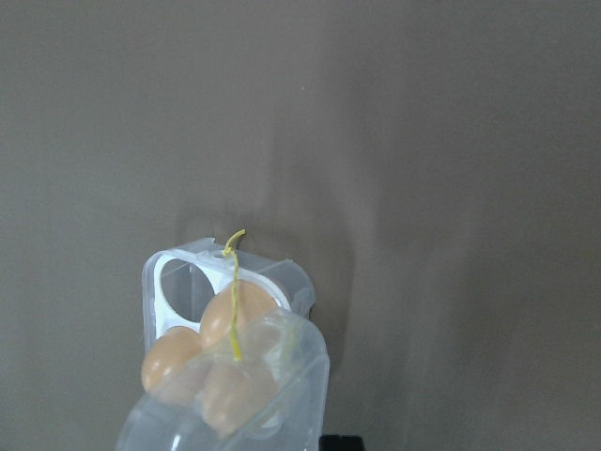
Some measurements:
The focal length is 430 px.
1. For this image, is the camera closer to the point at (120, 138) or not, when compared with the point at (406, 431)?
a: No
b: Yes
a: No
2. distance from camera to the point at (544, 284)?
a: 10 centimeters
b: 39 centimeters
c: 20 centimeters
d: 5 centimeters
c: 20 centimeters
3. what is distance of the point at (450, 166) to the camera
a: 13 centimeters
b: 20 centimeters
b: 20 centimeters
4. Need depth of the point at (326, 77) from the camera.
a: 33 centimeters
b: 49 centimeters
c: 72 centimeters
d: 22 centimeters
d: 22 centimeters
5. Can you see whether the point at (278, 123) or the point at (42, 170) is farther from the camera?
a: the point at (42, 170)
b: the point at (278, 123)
a: the point at (42, 170)
